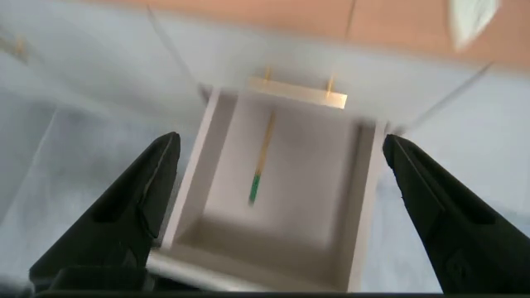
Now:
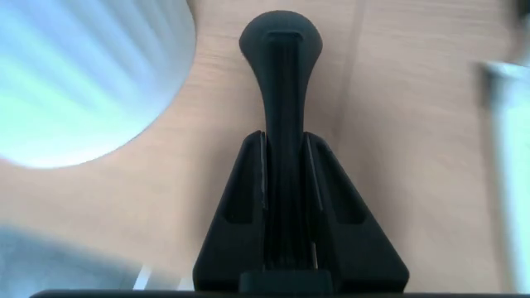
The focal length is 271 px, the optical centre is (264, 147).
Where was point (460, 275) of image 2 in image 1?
[425, 19]
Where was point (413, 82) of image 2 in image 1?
out of view
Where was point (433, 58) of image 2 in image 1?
out of view
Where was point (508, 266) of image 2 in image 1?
[450, 14]
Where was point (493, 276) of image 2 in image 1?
[442, 19]
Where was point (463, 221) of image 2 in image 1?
out of view
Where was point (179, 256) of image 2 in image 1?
[275, 14]
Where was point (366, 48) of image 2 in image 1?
out of view
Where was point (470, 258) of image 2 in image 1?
[431, 13]
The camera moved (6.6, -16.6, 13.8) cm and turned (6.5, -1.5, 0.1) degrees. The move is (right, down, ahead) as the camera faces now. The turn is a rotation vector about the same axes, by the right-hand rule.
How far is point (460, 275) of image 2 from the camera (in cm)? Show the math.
Same point in image 1: (425, 19)
Lens distortion: small
With the camera's turn undone = (425, 19) rotated by (-6.5, 1.5, -0.1) degrees = (427, 53)
Shift in y = 53 - 275 = -222 px
Pixels from centre = 53 - 147 = -94 px
Depth = (focal length * move down - pixels from centre * move ahead) / shift = (271 * (-16.6) - (-94) * 13.8) / (-222) = (-4498.6 - (-1297.2)) / (-222) = -3201.4 / (-222) = 14.4 cm
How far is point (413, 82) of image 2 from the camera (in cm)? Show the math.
Same point in image 1: out of view, so can't triangulate
Depth by eye ≈ 19.6 cm
